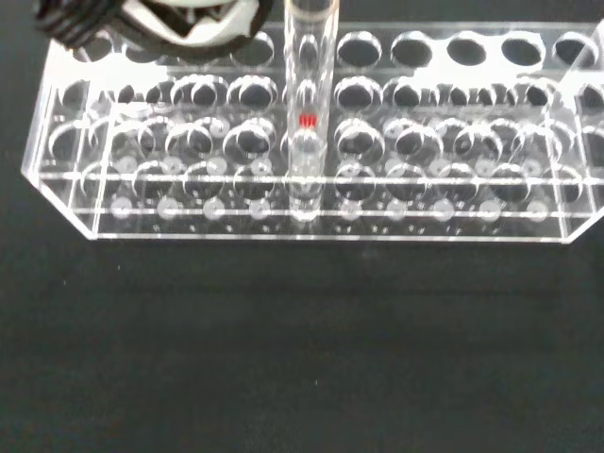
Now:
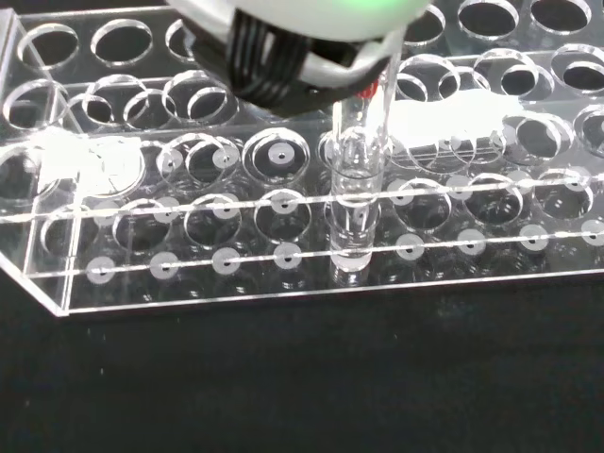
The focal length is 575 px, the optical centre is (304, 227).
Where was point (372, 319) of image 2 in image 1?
[317, 260]
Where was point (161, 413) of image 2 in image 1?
[160, 313]
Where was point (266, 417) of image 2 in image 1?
[233, 322]
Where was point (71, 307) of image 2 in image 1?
[99, 232]
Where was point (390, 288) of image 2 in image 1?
[333, 239]
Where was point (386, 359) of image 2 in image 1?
[323, 289]
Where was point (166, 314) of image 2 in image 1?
[168, 244]
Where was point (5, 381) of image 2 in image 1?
[50, 282]
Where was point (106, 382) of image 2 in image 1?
[122, 288]
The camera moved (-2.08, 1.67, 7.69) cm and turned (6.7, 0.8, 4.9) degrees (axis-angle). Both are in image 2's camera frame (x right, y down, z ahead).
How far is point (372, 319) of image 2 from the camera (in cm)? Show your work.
Same point in image 1: (317, 260)
Lens distortion: small
With the camera's turn undone = (317, 260) rotated by (-6.7, -0.8, -4.9) degrees = (315, 327)
Disparity in x = 315 - 372 = -57 px
Pixels from centre = 315 - 304 = 11 px
Depth = (focal length * move right - pixels from centre * move ahead) / disparity = (575 * (-2.08) - 11 * 7.69) / (-57) = (-1196 - 84.59) / (-57) = -1280.59 / (-57) = 22.5 cm
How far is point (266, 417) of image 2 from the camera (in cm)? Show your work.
Same point in image 1: (233, 322)
Lens distortion: small
With the camera's turn undone = (233, 322) rotated by (-6.7, -0.8, -4.9) degrees = (234, 399)
Disparity in x = 234 - 266 = -32 px
Pixels from centre = 234 - 304 = -70 px
Depth = (focal length * move right - pixels from centre * move ahead) / disparity = (575 * (-2.08) - (-70) * 7.69) / (-32) = (-1196 - (-538.3)) / (-32) = -657.7 / (-32) = 20.6 cm
